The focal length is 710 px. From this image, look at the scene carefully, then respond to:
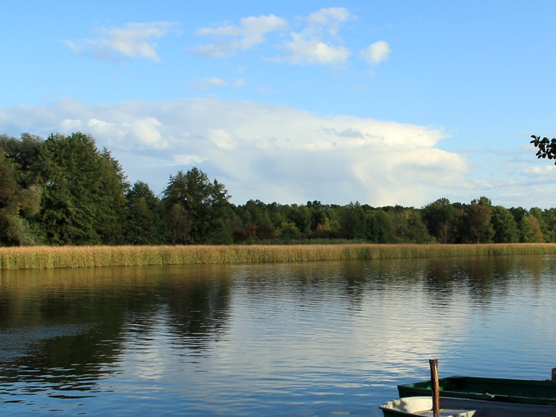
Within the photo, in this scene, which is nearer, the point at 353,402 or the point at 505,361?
the point at 353,402

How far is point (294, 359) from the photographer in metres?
20.6

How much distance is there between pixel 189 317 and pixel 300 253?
1796 inches

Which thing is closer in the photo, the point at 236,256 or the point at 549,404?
the point at 549,404

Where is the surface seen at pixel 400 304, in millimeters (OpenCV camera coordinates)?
(5959, 4710, 34189)

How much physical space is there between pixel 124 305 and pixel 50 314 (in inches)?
172

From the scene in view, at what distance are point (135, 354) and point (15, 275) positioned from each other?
37.3 m

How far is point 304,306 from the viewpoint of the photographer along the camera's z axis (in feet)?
114

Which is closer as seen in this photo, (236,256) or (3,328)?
(3,328)

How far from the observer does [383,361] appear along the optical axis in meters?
19.8

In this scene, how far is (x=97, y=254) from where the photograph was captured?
68.0m

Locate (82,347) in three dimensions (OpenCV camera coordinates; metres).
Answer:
(-6.13, 4.46, 23.72)

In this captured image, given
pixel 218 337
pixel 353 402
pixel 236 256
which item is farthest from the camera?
pixel 236 256

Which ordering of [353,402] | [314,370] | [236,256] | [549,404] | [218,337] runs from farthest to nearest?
1. [236,256]
2. [218,337]
3. [314,370]
4. [353,402]
5. [549,404]

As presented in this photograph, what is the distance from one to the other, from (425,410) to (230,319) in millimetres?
18838

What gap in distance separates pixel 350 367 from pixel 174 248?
5407 cm

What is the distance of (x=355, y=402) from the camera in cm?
1506

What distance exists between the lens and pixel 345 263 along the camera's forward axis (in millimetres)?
75478

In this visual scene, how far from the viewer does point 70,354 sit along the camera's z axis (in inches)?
887

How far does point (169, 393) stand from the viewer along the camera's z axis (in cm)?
1667

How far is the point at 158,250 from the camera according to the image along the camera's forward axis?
233ft

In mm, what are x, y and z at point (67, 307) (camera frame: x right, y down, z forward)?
(-9595, 4667, 34779)

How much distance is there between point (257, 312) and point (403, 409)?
21315 millimetres
